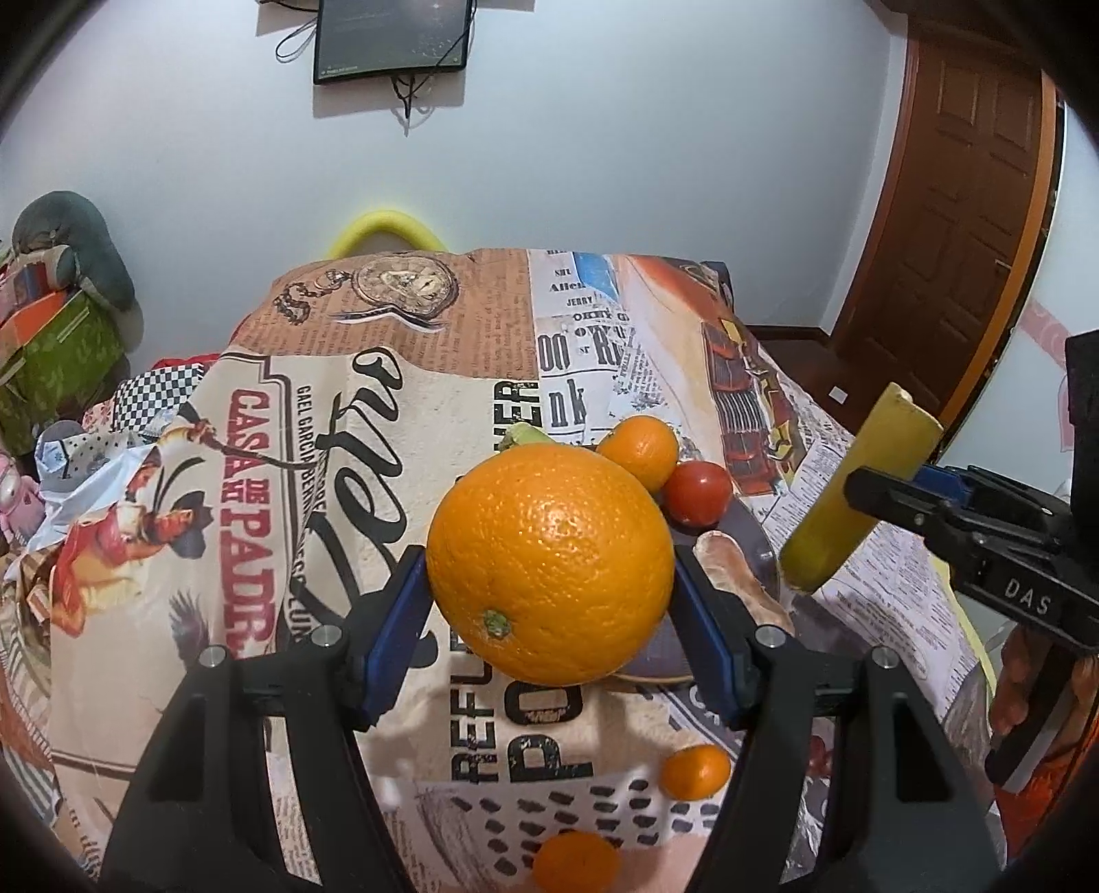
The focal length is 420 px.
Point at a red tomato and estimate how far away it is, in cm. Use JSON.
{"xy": [698, 492], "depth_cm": 26.8}
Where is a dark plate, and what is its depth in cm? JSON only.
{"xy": [752, 542], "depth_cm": 27.0}
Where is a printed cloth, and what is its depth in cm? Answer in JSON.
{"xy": [274, 481], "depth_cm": 26.1}
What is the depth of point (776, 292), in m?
1.660
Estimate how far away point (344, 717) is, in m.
0.056
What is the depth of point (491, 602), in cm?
8.8
